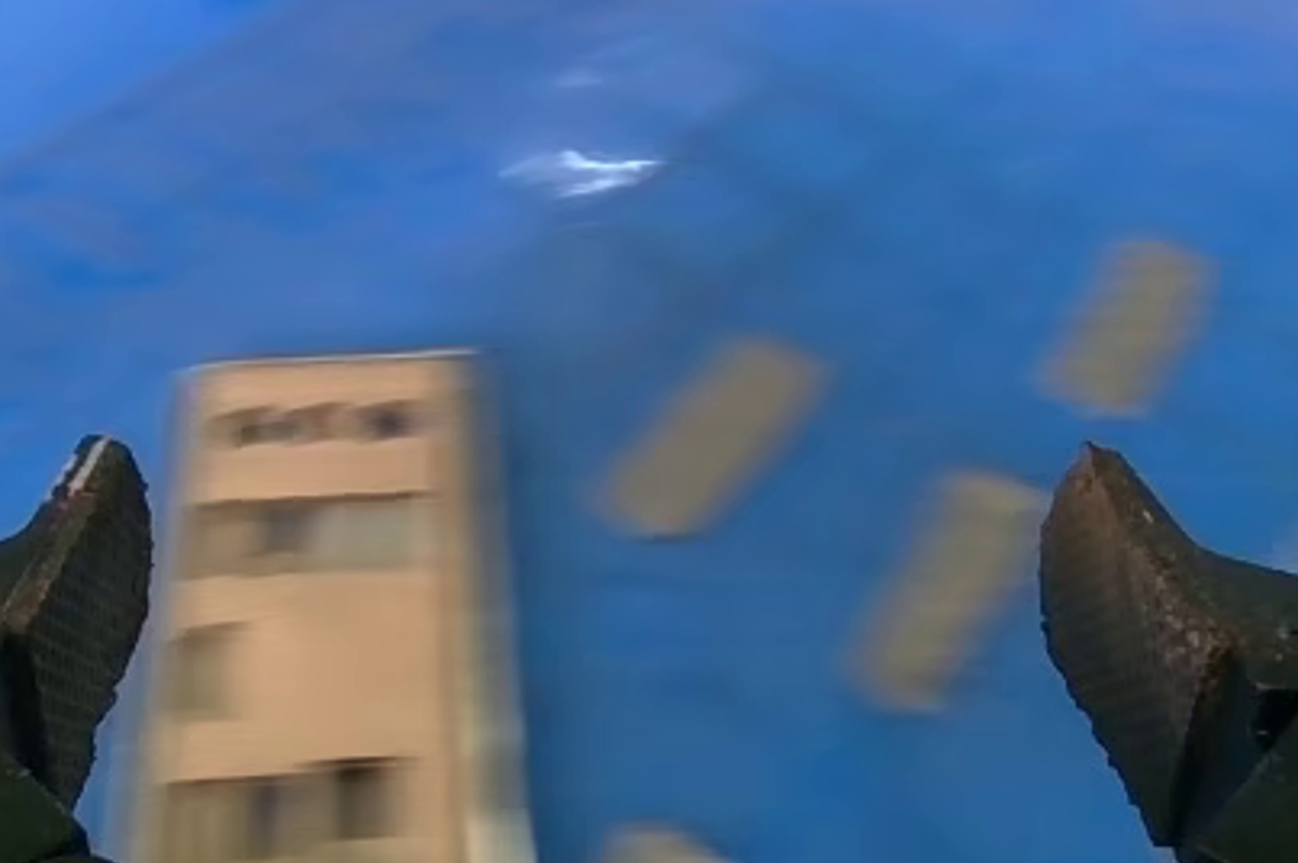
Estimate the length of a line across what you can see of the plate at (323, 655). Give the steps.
Physical size: about 4.8 cm
Edges: (142, 719), (508, 703)
Size in the image = sqrt((508 - 142)^2 + (719 - 703)^2) = 366 px
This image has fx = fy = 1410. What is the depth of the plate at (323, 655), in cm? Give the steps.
Distance = focal length * physical size / size in the image = 1410 * 4.8 / 366 = 18.5 cm
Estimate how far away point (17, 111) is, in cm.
27.0
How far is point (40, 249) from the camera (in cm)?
25.6
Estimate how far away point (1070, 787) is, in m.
0.182
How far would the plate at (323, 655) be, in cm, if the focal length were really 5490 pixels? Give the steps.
Distance = focal length * physical size / size in the image = 5490 * 4.8 / 366 = 72.0 cm
